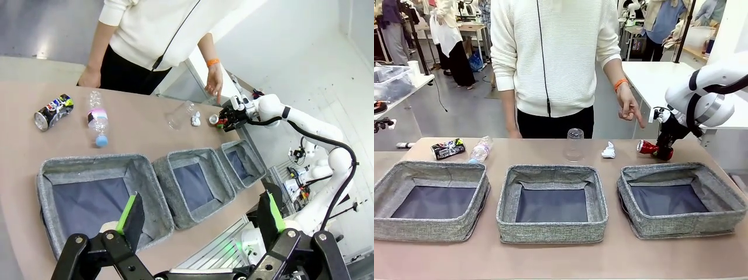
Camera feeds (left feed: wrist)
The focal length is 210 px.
Is the separation between point x=122, y=36 and the camera under 1 m? Reply YES or NO. Answer: YES
Estimate the camera's range to the crushed dark printed can located at x=52, y=111. Answer in a sentence. Answer: The crushed dark printed can located at x=52, y=111 lies at roughly 0.4 m from the camera.
How far off is the blue cap located at x=101, y=141 from point x=225, y=79? Answer in a sentence. Answer: The estimated distance from the blue cap located at x=101, y=141 to point x=225, y=79 is 1.4 m.
farther from camera: the blue cap located at x=101, y=141 or point x=315, y=189? Answer in a sentence. Answer: Ranking the blue cap located at x=101, y=141 and point x=315, y=189 by depth, the farther comes out as point x=315, y=189.
Say how far the crushed dark printed can located at x=52, y=111 is from point x=315, y=189. Reply in plain English. Answer: Straight-line distance, the crushed dark printed can located at x=52, y=111 to point x=315, y=189: 3.0 m.
Okay, how far behind point x=126, y=192 does point x=74, y=52 sit? Answer in a sentence. Answer: Point x=74, y=52 is more remote from the camera than point x=126, y=192 by 1.3 m.
which one closer to camera, point x=364, y=206 or point x=282, y=100? Answer in a sentence. Answer: Comparing point x=364, y=206 and point x=282, y=100, the smaller distance from the camera belongs to point x=364, y=206.
Distance of point x=225, y=79 from the lens? Tell me briefly. Answer: Point x=225, y=79 has a depth from the camera of 1.7 m.
